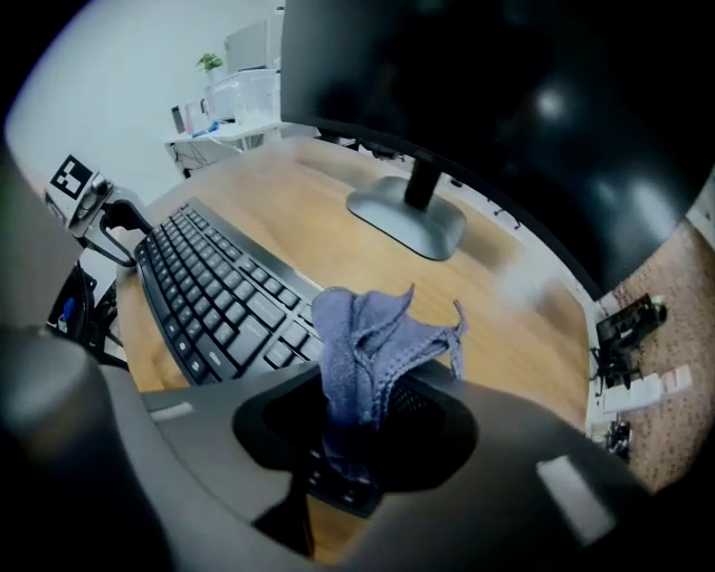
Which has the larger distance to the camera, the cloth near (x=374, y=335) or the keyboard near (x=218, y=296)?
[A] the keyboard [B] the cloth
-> A
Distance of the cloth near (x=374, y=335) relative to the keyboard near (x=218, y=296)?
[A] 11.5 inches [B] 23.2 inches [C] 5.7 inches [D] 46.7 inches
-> C
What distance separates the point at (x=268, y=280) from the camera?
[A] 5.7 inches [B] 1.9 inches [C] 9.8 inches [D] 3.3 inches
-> A
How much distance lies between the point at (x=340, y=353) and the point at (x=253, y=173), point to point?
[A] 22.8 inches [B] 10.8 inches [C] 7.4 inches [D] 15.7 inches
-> D
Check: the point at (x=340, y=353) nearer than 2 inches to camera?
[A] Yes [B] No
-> B
